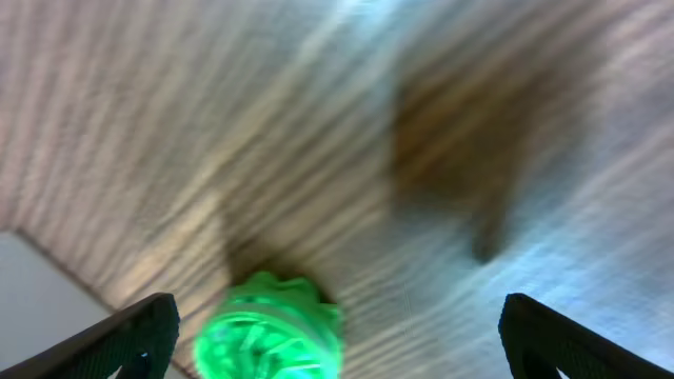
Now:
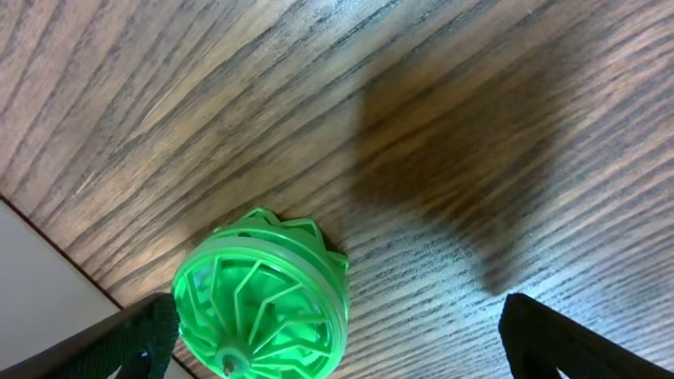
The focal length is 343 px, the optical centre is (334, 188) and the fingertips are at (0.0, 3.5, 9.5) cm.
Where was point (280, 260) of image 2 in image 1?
[277, 320]
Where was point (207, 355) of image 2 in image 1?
out of view
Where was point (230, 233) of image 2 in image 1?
[240, 297]
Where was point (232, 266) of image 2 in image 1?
[242, 326]
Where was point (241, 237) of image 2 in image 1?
[248, 302]
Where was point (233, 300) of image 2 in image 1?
[243, 353]
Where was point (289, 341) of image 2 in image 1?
out of view
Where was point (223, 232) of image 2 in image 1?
[235, 297]
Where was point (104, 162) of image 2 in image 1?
[143, 242]
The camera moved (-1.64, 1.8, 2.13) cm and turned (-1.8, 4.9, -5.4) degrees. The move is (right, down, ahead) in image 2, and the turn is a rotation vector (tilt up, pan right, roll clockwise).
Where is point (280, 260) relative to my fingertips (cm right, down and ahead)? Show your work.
Match in image 1: (277, 320)
Lens distortion: small
Corrected for the turn = (277, 320) rotated by (1.8, -4.9, 5.4) degrees = (235, 303)
Parallax in x = 235 − 280 = -45 px
Pixels from centre = 235 − 334 = -99 px
Depth = (focal length × move right − pixels from centre × move ahead) ÷ parallax = (343 × (-1.64) − (-99) × 2.13) ÷ (-45) = (-562.52 − (-210.87)) ÷ (-45) = -351.65 ÷ (-45) = 7.8 cm
Right of the camera = (x − centre x) × depth ÷ focal length = (280 − 334) × 7.8 ÷ 343 = -1.2 cm
Down from the camera = (y − centre y) × depth ÷ focal length = (260 − 188) × 7.8 ÷ 343 = 1.6 cm
From the fingertips = (right, down, depth) − fingertips = (-1.2, 1.6, 7.8) − (0.0, 3.5, 9.5) = (-1.2, -1.9, -1.7) cm
Between the fingers? no
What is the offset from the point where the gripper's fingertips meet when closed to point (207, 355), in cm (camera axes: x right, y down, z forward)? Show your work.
Match in image 1: out of view, so can't triangulate
Estimated depth ≈ 9.5 cm
Right of the camera = (x − centre x) × depth ÷ focal length = (207 − 334) × 9.5 ÷ 343 = -3.5 cm
Down from the camera = (y − centre y) × depth ÷ focal length = (355 − 188) × 9.5 ÷ 343 = 4.6 cm
From the fingertips = (right, down, depth) − fingertips = (-3.5, 4.6, 9.5) − (0.0, 3.5, 9.5) = (-3.5, 1.1, 0.0) cm
Between the fingers? maybe
